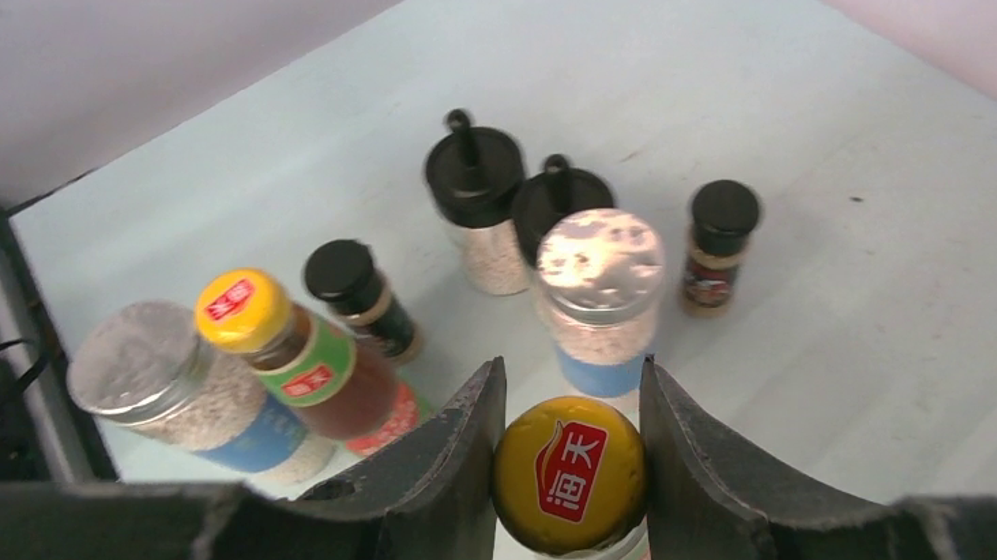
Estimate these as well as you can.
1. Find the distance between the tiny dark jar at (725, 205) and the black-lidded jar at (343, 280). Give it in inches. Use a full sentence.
The real-world distance between the tiny dark jar at (725, 205) and the black-lidded jar at (343, 280) is approximately 8.6 inches.
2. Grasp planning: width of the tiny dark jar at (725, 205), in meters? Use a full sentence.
In reality, the tiny dark jar at (725, 205) is 0.032 meters wide.
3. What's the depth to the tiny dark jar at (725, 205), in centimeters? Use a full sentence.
From the viewpoint of this photo, the tiny dark jar at (725, 205) is 33.3 centimeters away.
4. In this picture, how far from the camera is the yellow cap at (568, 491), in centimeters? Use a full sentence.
The yellow cap at (568, 491) appears at a camera distance of 11.6 centimeters.
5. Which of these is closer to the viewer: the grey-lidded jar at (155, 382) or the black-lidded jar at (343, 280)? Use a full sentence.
Looking at the grey-lidded jar at (155, 382) and the black-lidded jar at (343, 280), what sits nearer the lens is the grey-lidded jar.
